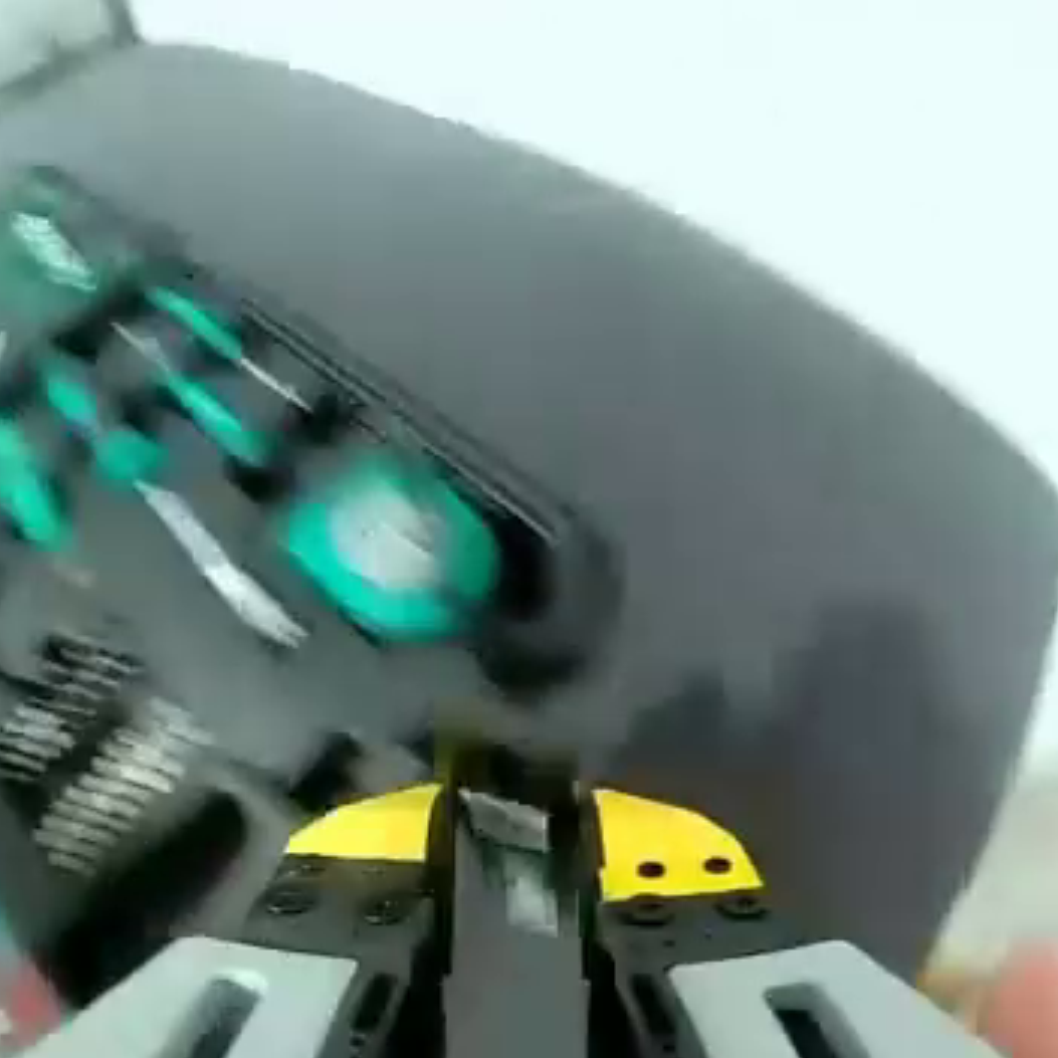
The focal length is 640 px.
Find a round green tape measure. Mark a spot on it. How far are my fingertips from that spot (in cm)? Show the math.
Where the fingertips would meet: pixel (577, 763), depth ≈ 12.8 cm
Round green tape measure: pixel (384, 547), depth ≈ 20.1 cm
Forward = object depth − fingertip depth = 20.1 − 12.8 = 7.3 cm
Right of the fingertips ≈ -5.6 cm
Down from the fingertips ≈ -4.1 cm
Total distance = √(forward² + right² + down²) = √(7.3² + (-5.6)² + (-4.1)²) = 10.1 cm
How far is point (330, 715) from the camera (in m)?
0.178
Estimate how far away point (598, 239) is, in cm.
34.5
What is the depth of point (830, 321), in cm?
32.8
